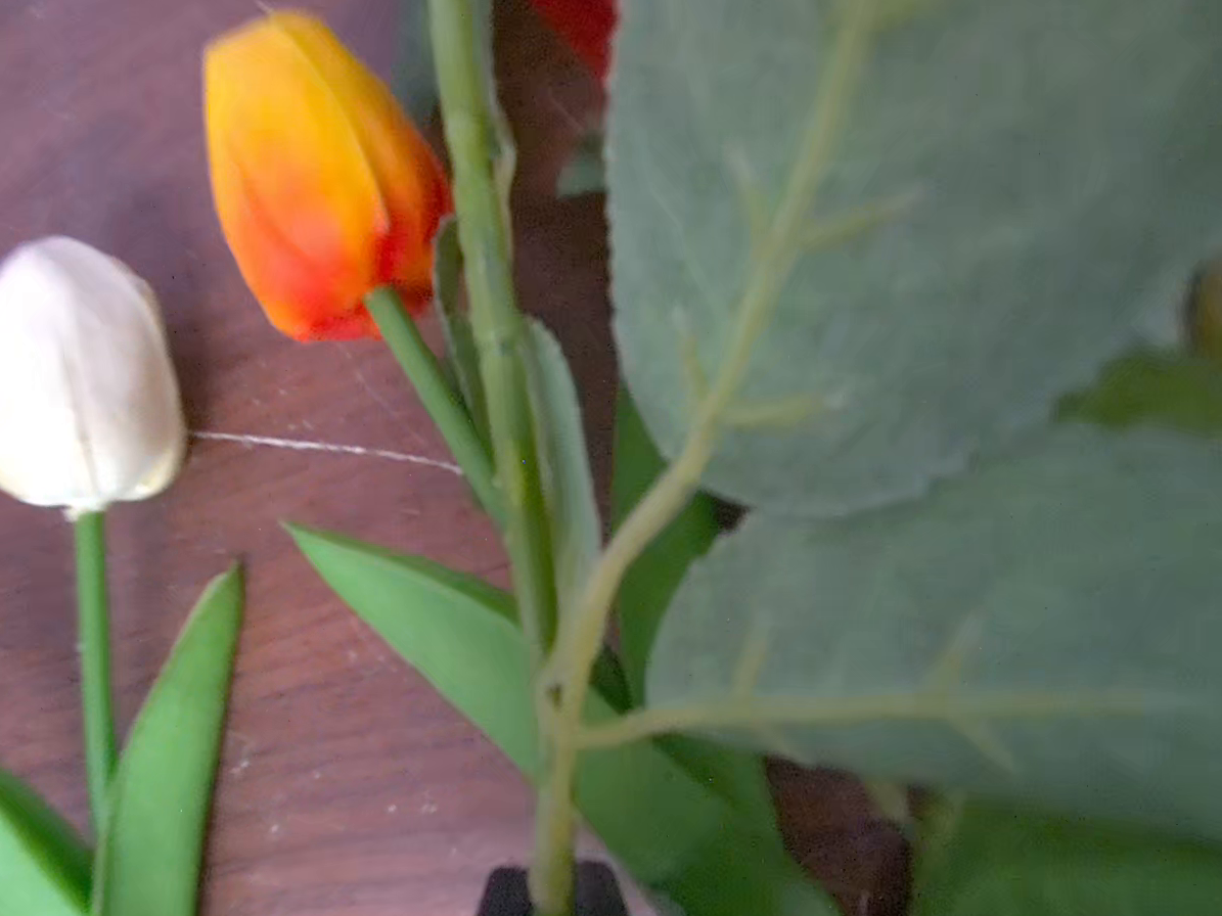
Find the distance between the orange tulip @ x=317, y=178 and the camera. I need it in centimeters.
About 10.2 centimeters.
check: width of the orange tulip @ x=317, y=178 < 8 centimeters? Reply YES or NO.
YES.
